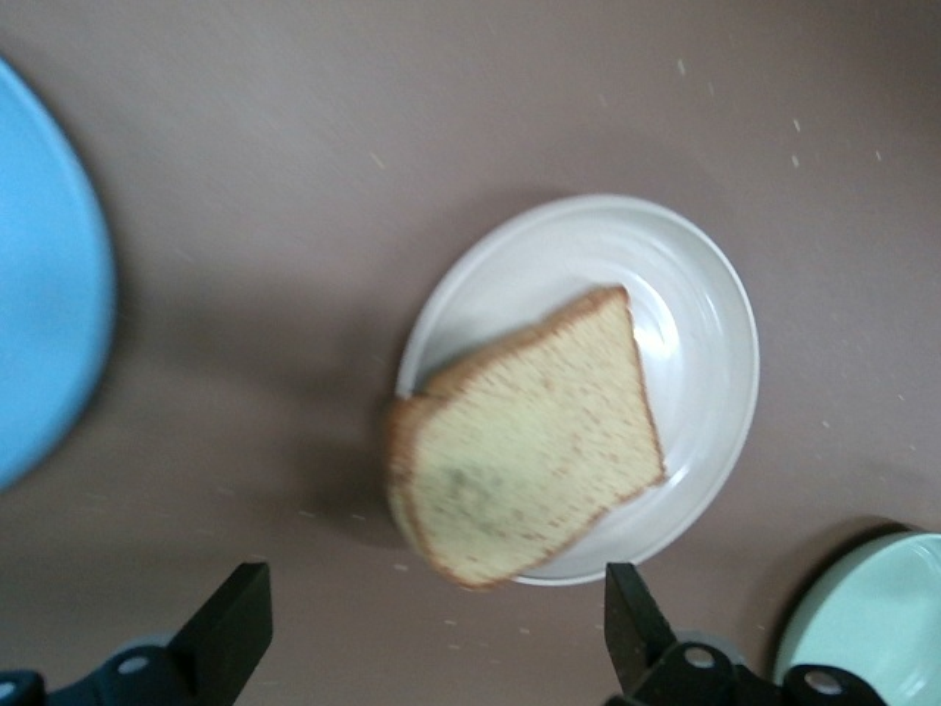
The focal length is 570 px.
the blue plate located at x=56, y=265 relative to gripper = 14.5 centimetres to the left; 9.3 centimetres up; 5.3 centimetres forward.
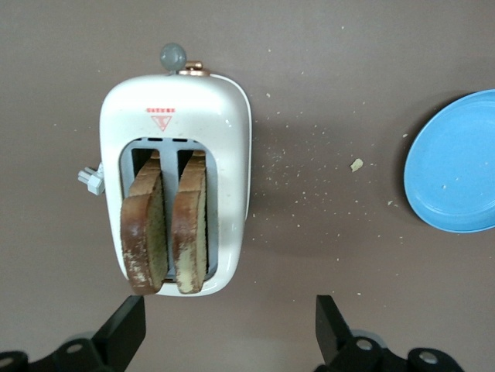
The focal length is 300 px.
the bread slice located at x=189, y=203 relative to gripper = 3.5 centimetres to the left; 4.6 centimetres up; 6.6 centimetres forward.
